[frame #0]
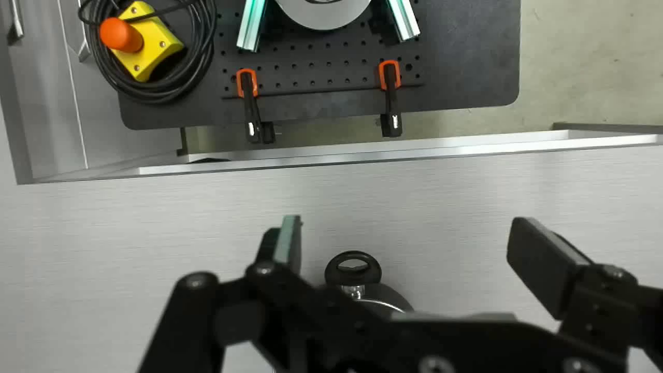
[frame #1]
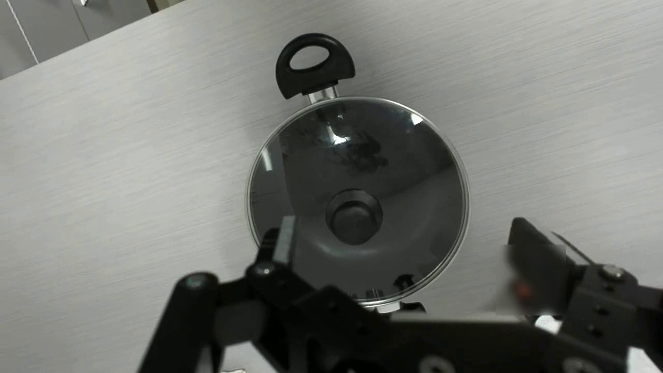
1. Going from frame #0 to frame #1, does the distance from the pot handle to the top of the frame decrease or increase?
decrease
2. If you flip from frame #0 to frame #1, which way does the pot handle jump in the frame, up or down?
up
